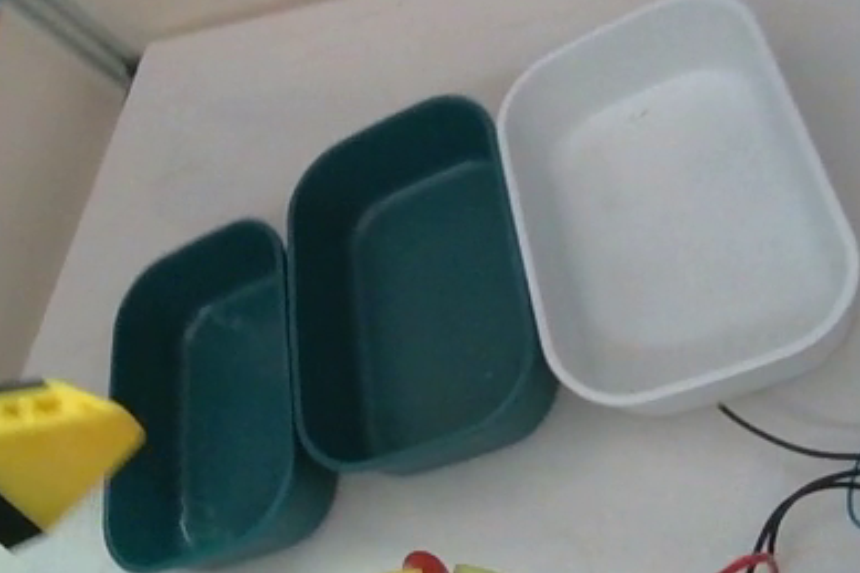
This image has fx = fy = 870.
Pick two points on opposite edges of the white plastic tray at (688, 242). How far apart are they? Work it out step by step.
Physical size ≈ 16.2 cm
Edge pixels: (528, 273), (815, 150)
Size in the image = √((815 - 528)² + (273 - 150)²) = 312 px
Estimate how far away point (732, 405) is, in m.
0.471
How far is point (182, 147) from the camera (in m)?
0.831
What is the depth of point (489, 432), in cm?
48.4
